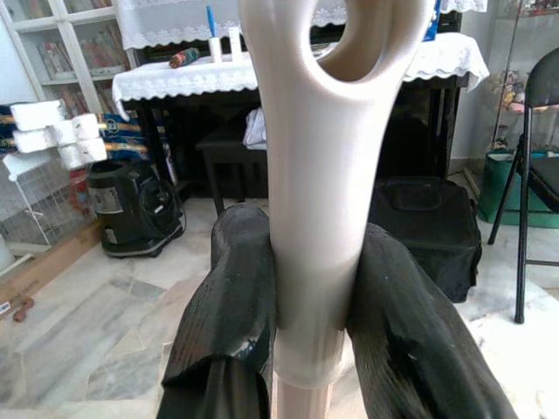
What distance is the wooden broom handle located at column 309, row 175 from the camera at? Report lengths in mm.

63

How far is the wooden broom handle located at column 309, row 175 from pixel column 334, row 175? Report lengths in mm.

4

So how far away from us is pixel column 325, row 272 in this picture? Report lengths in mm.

74

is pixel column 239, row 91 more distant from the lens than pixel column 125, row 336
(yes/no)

Yes

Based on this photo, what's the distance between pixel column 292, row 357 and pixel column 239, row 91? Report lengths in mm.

1306

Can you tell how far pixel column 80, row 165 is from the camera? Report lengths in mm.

1374

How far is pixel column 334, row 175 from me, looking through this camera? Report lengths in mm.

63

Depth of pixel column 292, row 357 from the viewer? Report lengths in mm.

93

